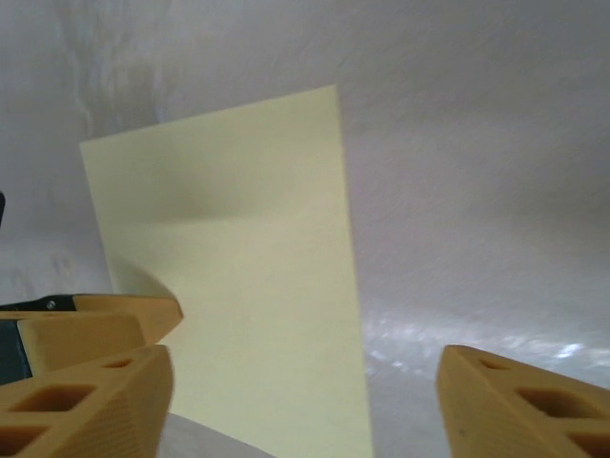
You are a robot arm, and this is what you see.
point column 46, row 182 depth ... 0.292 meters
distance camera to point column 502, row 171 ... 0.123 meters
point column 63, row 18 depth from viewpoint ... 0.230 meters
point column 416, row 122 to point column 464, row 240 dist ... 0.046 meters
